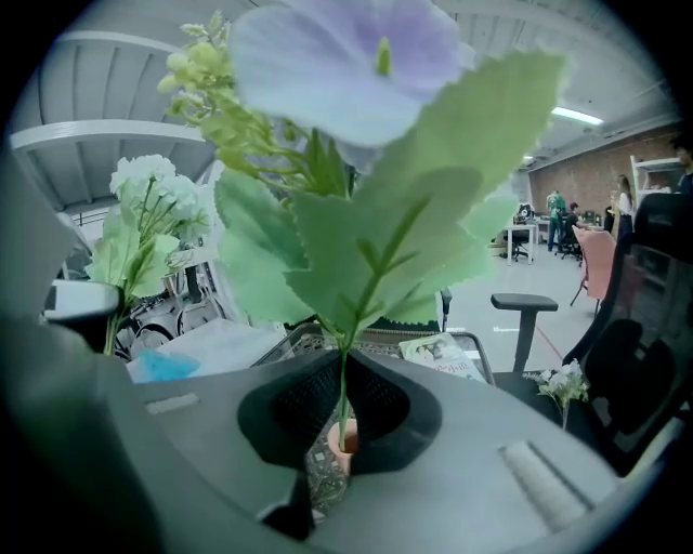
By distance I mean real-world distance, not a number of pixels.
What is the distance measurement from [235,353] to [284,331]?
0.760ft

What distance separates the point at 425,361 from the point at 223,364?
0.67 m

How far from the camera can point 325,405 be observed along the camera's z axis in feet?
0.27

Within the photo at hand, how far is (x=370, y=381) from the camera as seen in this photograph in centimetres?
7.6

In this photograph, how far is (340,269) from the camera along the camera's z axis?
0.08m

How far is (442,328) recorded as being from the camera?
2.269 ft

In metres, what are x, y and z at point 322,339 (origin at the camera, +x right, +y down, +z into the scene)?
(-0.088, 0.238, 0.553)

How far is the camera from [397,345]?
1.451 ft

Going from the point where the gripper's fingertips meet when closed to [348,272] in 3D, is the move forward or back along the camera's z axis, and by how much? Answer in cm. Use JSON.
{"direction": "back", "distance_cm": 3.0}

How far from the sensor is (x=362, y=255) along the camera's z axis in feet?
0.24

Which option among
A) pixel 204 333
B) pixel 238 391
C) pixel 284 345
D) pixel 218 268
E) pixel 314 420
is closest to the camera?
pixel 238 391

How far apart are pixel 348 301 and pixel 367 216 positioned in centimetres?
4.3

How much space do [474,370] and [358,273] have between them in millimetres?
401

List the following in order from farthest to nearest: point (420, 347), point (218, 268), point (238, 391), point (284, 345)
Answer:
point (218, 268), point (284, 345), point (420, 347), point (238, 391)

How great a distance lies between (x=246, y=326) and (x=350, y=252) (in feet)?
3.06

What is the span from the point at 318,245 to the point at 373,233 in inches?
0.97

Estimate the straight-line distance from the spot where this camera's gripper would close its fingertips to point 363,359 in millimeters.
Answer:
27

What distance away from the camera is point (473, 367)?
0.28m

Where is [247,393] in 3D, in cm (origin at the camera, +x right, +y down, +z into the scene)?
(-3.8, 4.7, 4.9)

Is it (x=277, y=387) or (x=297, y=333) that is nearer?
(x=277, y=387)

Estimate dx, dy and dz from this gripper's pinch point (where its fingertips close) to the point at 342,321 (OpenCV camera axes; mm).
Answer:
(5, -25, -16)

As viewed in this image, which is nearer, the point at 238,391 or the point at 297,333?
the point at 238,391

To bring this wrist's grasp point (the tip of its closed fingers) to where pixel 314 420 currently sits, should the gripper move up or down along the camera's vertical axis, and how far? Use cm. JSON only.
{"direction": "down", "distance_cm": 3.1}

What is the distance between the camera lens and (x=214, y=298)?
89.9 cm

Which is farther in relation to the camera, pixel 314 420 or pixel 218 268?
pixel 218 268

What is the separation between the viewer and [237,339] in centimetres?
65.2

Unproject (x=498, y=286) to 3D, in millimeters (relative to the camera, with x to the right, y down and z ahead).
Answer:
(2217, 208, 1889)
